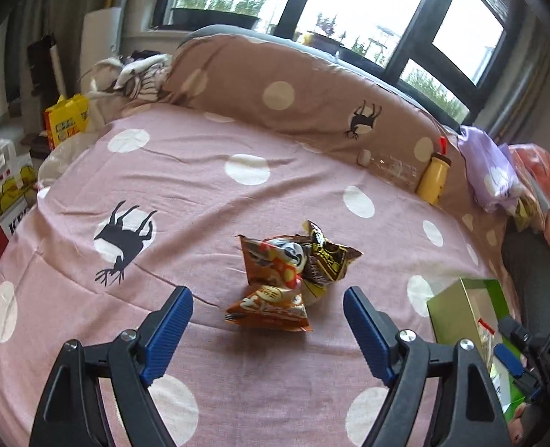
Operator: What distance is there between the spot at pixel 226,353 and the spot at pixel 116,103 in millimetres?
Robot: 543 mm
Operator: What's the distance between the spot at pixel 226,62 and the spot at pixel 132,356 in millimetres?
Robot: 541 mm
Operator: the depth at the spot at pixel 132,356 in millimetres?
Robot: 58 mm
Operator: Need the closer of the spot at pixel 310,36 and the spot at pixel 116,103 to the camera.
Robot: The spot at pixel 116,103
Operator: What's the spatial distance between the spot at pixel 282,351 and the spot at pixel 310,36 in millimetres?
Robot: 1306 mm
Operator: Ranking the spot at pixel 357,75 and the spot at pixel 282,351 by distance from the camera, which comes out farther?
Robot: The spot at pixel 357,75
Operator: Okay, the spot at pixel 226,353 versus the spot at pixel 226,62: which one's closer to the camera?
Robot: The spot at pixel 226,353
